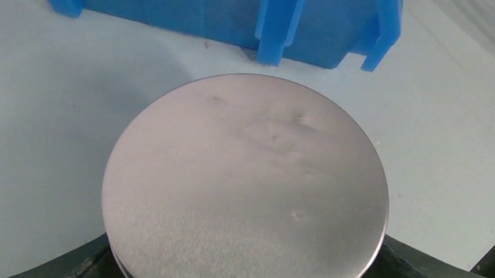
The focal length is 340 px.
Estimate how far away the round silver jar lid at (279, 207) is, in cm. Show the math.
Physical span: about 7.8 cm
Endpoints: (102, 207), (389, 207)
Span in pixels = 389 - 102 = 287 px
Depth = focal length * physical span / span in pixels = 340 * 7.8 / 287 = 9.2 cm
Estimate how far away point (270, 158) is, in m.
0.10
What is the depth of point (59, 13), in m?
0.23
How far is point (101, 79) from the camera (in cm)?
21.4
